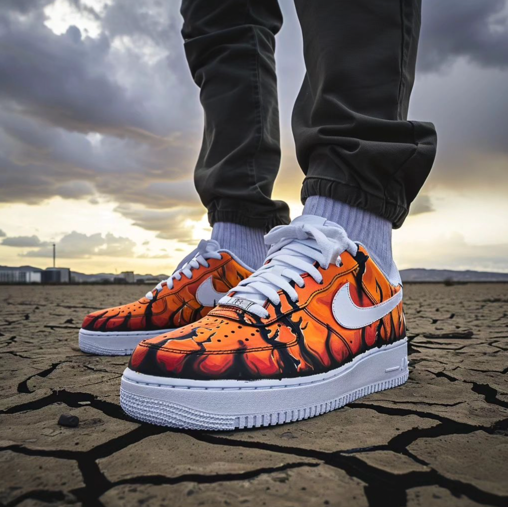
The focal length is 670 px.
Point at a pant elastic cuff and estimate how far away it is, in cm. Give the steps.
Pixel: (354, 198)
Endpoints: (303, 182), (407, 216)
Span in the image = √((407 - 303)² + (216 - 182)²) = 109 px
Physical span ≈ 10.7 cm
Depth = focal length × physical span / span in the image = 670 × 10.7 / 109 = 65.8 cm
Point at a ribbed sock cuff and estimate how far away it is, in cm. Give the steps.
Pixel: (357, 226)
Endpoints: (311, 196), (392, 259)
Span in the image = √((392 - 311)² + (259 - 196)²) = 103 px
Physical span ≈ 10.2 cm
Depth = focal length × physical span / span in the image = 670 × 10.2 / 103 = 66.3 cm
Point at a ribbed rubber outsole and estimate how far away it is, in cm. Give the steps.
Pixel: (260, 393)
Endpoints: (124, 409), (408, 373)
Span in the image = √((408 - 124)² + (409 - 373)²) = 286 px
Physical span ≈ 23.7 cm
Depth = focal length × physical span / span in the image = 670 × 23.7 / 286 = 55.5 cm
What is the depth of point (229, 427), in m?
0.541
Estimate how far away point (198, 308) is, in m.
0.816
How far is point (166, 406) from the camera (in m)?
0.544
